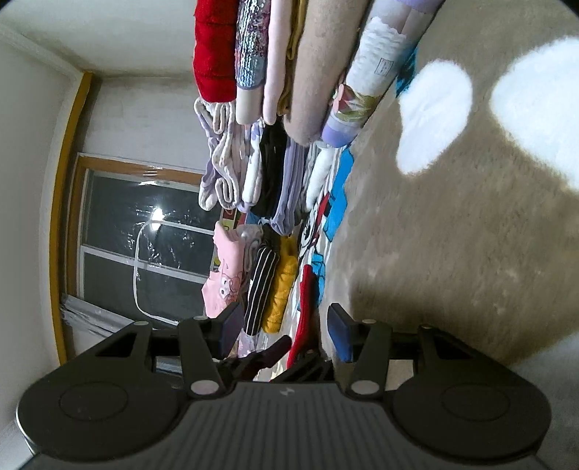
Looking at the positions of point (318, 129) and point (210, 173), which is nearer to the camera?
point (318, 129)

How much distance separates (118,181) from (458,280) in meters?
2.300

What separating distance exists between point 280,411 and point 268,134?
38.0 cm

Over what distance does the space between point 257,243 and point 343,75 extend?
1.218 ft

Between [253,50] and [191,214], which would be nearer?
[253,50]

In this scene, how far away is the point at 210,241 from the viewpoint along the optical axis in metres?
1.874

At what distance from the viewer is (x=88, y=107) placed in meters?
1.651

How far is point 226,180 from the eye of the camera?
0.450 m

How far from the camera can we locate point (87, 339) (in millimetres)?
1876

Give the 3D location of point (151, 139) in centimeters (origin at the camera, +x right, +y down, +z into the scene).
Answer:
(-101.5, -71.3, 175.1)

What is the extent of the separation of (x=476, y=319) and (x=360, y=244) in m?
0.115

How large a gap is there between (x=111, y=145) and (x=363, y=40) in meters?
2.216

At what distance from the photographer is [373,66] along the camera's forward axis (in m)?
0.151

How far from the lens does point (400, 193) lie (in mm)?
132

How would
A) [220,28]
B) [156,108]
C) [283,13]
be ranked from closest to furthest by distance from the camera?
[283,13], [220,28], [156,108]

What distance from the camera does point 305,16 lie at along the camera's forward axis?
13.7 cm

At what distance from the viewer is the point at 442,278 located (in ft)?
0.281

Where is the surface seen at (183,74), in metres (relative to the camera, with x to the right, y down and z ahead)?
(-0.753, -1.165, 1.617)

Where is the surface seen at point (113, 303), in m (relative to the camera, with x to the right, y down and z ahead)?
(-1.473, 0.559, 1.886)

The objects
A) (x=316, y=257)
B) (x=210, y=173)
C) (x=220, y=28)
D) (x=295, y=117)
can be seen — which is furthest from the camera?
(x=210, y=173)

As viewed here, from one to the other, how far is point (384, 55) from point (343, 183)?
13.4 cm

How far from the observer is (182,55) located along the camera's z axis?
133.0cm

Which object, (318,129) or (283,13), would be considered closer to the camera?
(283,13)
